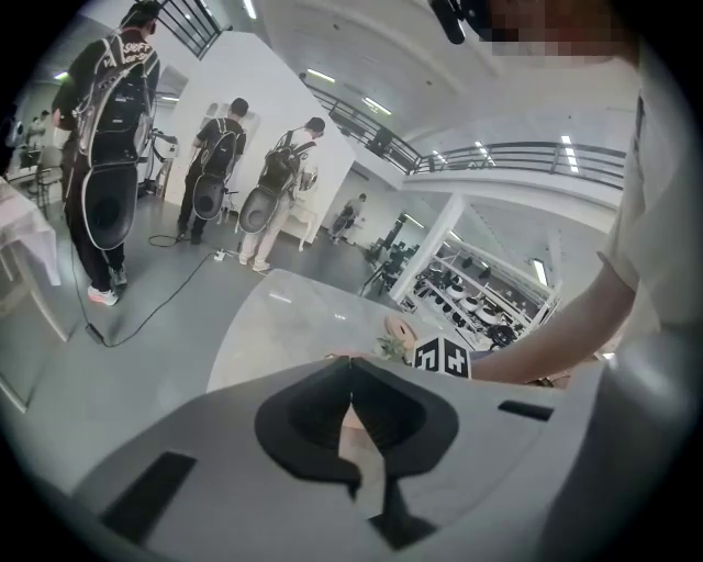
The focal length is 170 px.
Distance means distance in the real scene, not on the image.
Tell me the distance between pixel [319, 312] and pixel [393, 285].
About 3.08 m apart.

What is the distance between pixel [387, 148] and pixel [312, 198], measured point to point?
About 3.05 m.

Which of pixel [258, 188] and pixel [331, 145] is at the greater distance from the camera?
Pixel [331, 145] is the more distant one.

